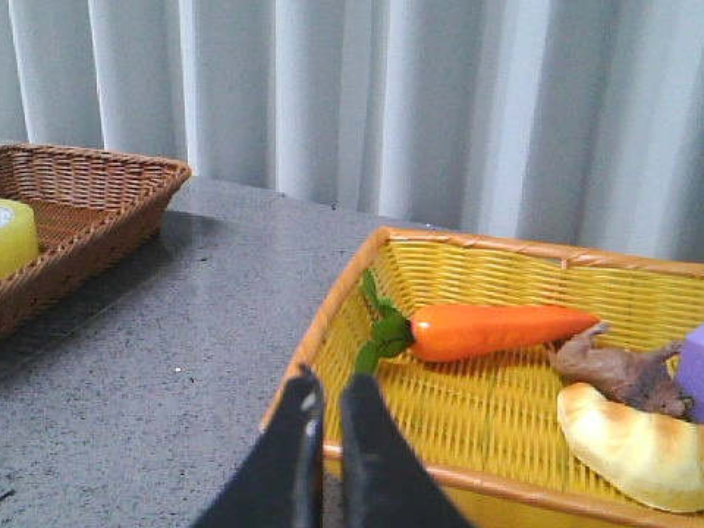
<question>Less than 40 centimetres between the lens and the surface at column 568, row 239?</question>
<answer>Nope</answer>
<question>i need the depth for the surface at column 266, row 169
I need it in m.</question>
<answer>0.893 metres</answer>
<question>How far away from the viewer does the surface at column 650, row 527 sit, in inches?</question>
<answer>12.4 inches</answer>
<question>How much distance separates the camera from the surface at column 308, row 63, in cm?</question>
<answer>78.5 centimetres</answer>
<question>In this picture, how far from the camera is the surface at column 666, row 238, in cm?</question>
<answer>70.8 centimetres</answer>
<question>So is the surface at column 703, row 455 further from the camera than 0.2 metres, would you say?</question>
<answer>Yep</answer>
